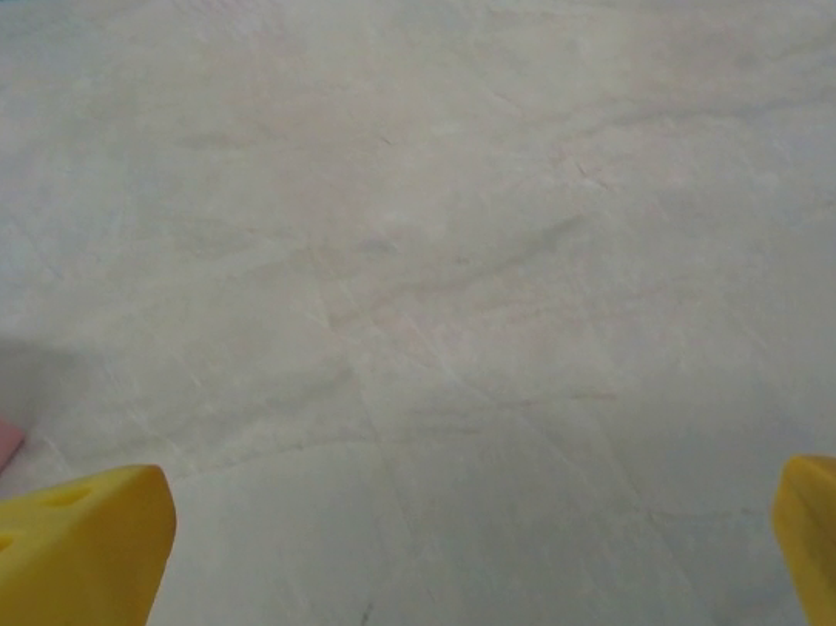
* **left/right shift for the pink block at (0, 449):** 5.7 inches to the left
* **tool tip to the pink block at (0, 449) along axis:** 2.9 inches
